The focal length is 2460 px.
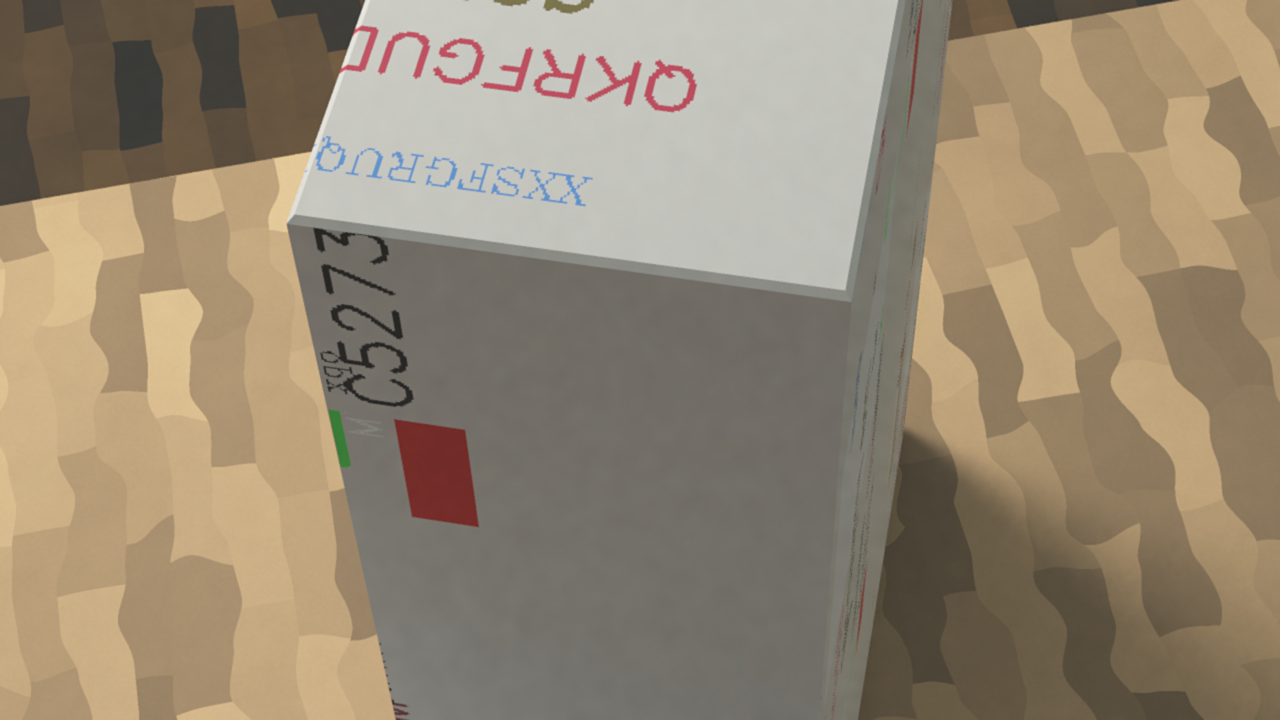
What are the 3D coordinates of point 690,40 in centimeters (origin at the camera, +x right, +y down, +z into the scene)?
(0.6, -3.6, 27.7)

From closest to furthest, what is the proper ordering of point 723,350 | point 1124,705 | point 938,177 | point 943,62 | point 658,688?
point 723,350 → point 658,688 → point 943,62 → point 1124,705 → point 938,177

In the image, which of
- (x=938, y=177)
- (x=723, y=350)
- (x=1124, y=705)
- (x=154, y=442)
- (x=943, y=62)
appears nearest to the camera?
(x=723, y=350)

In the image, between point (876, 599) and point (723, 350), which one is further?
point (876, 599)

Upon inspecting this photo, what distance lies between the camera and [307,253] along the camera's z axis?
0.877 feet

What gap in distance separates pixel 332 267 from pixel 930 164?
247 mm

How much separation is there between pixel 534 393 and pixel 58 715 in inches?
12.45

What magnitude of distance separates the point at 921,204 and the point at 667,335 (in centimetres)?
21.3

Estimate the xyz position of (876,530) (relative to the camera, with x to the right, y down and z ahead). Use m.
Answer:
(0.046, 0.033, 0.484)

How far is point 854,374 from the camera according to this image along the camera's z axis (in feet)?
0.942

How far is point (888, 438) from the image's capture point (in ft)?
1.559

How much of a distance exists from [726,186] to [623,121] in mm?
15

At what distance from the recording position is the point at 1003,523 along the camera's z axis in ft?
1.926

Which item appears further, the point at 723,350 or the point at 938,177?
the point at 938,177

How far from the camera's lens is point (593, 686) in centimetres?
33.5

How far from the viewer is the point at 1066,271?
0.631 metres

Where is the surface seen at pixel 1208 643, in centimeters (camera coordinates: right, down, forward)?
(13.1, 6.5, 56.7)

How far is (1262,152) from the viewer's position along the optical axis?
65.3 centimetres

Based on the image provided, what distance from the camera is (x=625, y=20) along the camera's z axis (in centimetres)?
27.9

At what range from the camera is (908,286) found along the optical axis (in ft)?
1.518

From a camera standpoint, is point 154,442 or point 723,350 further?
point 154,442

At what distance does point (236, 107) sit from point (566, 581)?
1.360m

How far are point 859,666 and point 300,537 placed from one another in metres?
0.154
